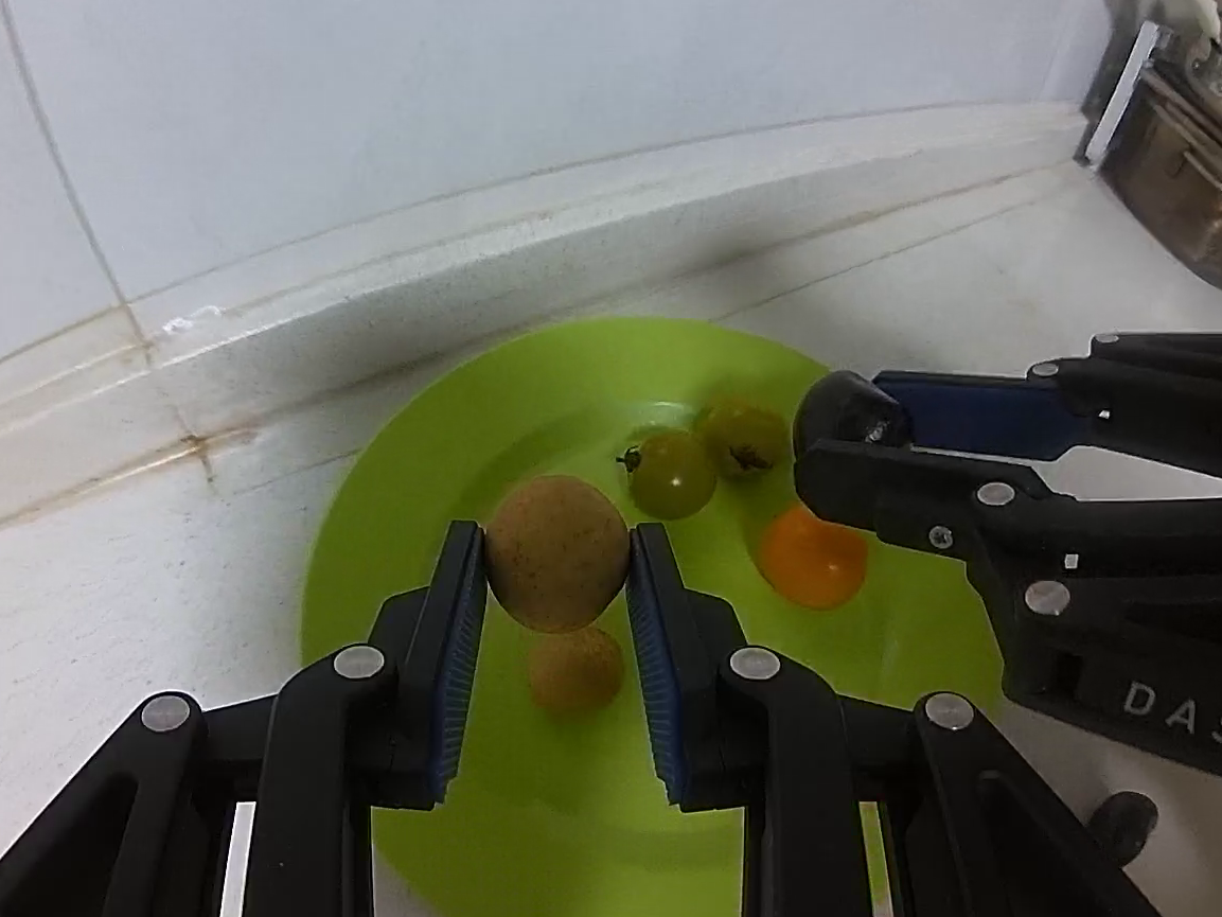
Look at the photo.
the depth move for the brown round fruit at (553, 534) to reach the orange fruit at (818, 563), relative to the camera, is farther
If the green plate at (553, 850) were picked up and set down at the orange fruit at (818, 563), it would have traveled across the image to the right.
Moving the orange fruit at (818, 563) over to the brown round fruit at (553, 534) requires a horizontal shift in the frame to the left.
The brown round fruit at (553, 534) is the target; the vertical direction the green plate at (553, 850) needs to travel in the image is up.
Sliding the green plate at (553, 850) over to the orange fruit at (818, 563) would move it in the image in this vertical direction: up.
